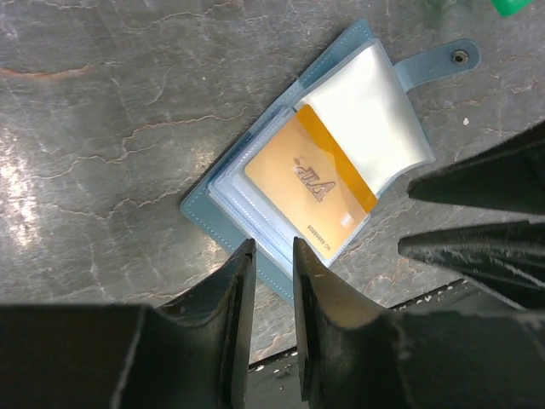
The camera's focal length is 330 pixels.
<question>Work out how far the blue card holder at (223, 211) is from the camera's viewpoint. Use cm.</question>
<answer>Roughly 19 centimeters.</answer>
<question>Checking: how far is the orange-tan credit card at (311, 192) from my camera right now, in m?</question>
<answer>The depth is 0.20 meters.</answer>
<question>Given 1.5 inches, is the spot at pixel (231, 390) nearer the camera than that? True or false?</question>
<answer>false</answer>
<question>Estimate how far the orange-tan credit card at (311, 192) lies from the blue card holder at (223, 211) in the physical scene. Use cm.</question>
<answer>I'd say 5 centimeters.</answer>
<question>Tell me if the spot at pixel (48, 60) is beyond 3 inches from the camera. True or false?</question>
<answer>true</answer>
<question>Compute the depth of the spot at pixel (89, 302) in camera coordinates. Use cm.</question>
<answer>The depth is 17 centimeters.</answer>
